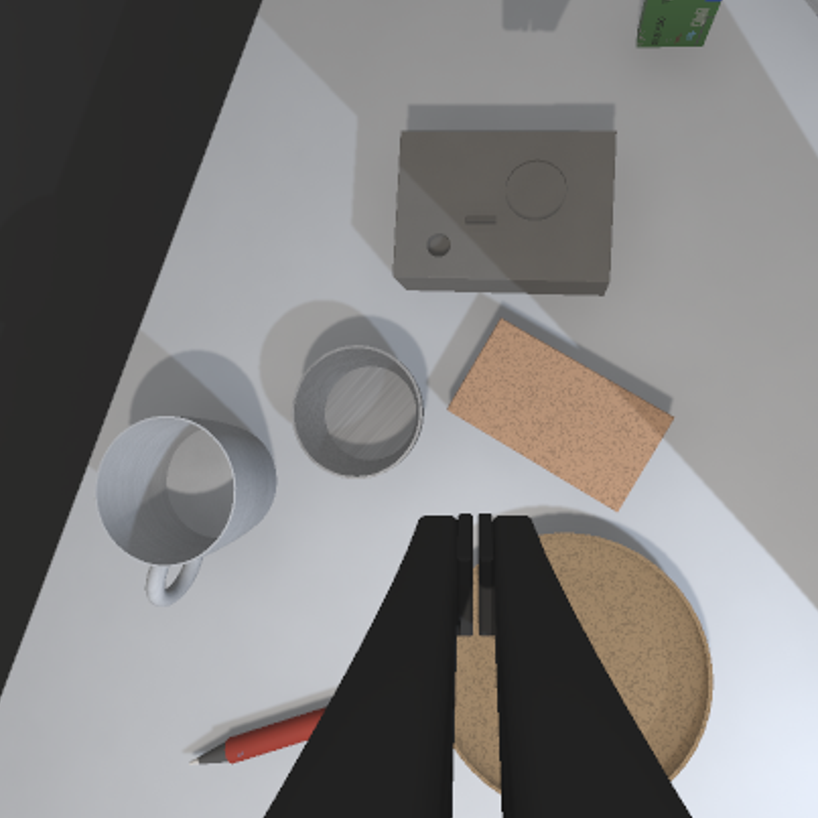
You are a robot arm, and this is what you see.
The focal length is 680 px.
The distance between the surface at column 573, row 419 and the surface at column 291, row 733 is 25.4 cm.
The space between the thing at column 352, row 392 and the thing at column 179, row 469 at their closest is 2.8 cm.
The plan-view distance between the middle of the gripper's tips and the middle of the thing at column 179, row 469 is 19.5 cm.
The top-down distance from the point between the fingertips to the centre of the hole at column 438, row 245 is 13.2 cm.
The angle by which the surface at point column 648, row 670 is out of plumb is 90°.
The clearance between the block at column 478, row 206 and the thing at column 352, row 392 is 4.2 cm.
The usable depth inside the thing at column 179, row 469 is 6.2 cm.
